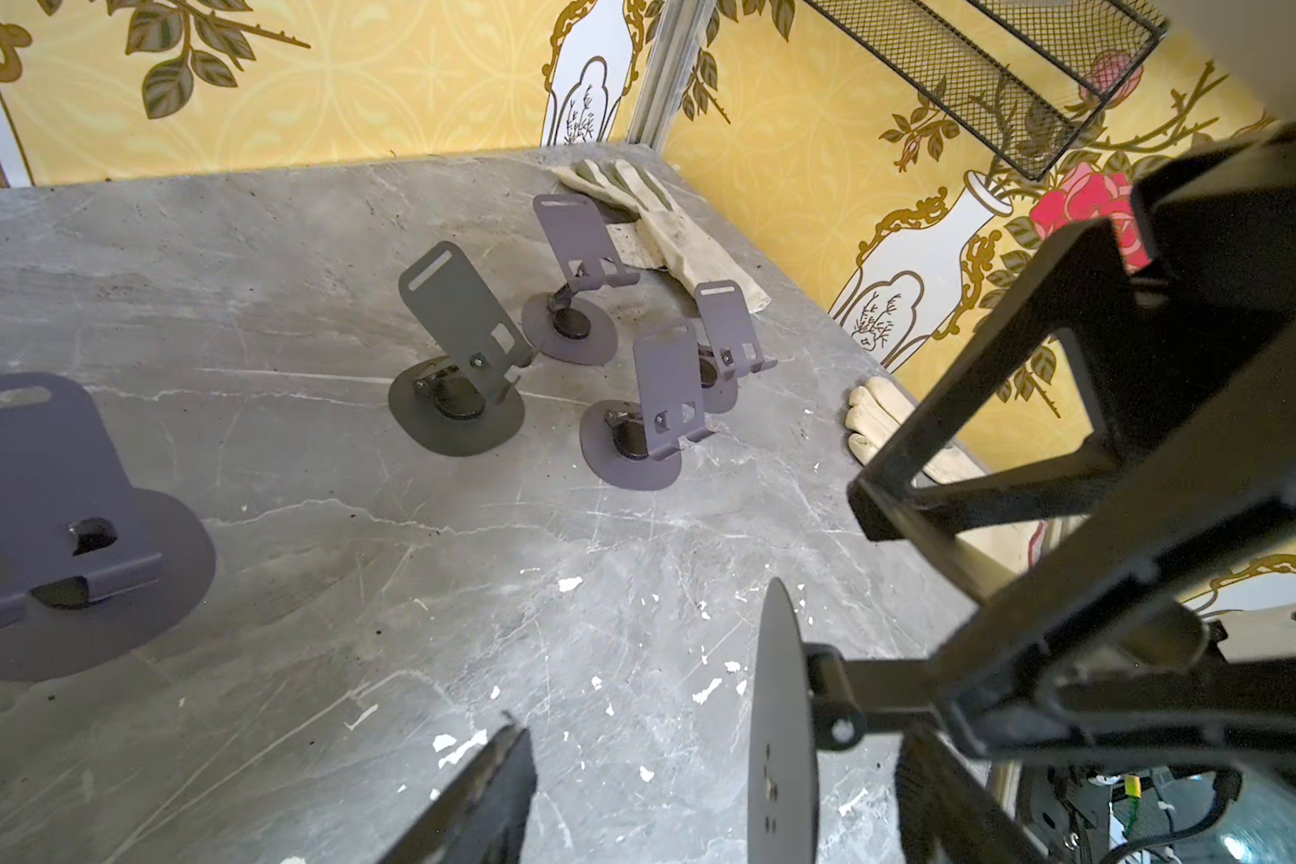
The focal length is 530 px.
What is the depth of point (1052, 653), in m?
0.09
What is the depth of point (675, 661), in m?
0.33
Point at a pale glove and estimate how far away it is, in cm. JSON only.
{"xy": [679, 237], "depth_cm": 59.8}
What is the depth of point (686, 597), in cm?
36.3
